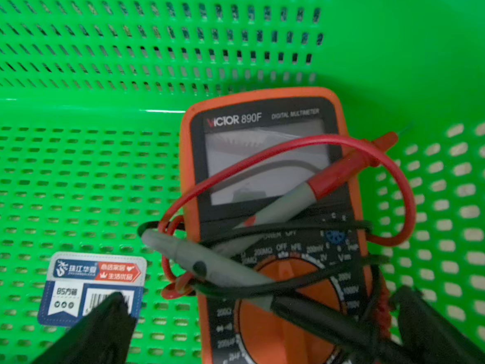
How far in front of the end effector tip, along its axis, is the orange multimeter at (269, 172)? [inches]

1.8

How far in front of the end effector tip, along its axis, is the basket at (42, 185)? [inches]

3.3

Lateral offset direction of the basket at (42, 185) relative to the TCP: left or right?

left

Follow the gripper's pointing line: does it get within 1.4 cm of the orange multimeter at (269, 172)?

No

